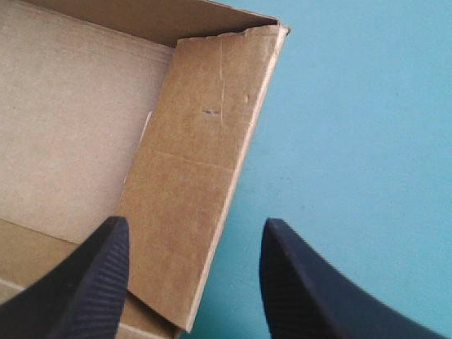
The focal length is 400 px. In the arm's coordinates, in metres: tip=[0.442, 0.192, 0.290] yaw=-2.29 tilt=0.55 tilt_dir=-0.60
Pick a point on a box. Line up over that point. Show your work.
Box: at (95, 94)
Spot straight below the gripper: (203, 233)
Error right in the picture ≈ -0.092 m
Error up in the picture ≈ 0.104 m
Picture right, in the arm's axes = (cos(yaw), sin(yaw)) = (cos(-2.29), sin(-2.29)) = (-0.659, -0.752)
Picture up, in the arm's axes = (-sin(yaw), cos(yaw)) = (0.752, -0.659)
Move = error right × picture right + error up × picture up = -0.092 × (-0.659, -0.752) + 0.104 × (0.752, -0.659) = (0.139, 0.001) m
Target = tip + move = (0.442, 0.192) + (0.139, 0.001) = (0.581, 0.193) m
Length of the move = √(0.139² + 0.001²) = 0.139 m
Lined up before the move (within 0.02 m)? 0.139 ≥ 0.02, so no
